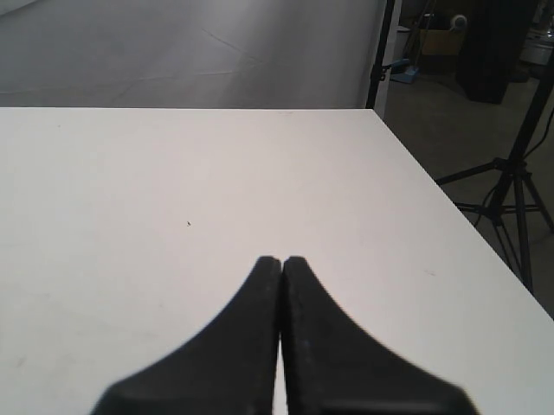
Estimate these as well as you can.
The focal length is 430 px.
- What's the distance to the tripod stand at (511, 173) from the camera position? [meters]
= 1.165
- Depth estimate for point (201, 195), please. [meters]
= 0.477
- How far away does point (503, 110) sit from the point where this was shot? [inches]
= 106.6
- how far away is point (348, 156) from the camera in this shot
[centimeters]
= 57.7
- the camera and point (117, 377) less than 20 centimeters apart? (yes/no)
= No.
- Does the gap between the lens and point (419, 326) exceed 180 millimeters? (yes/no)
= Yes.
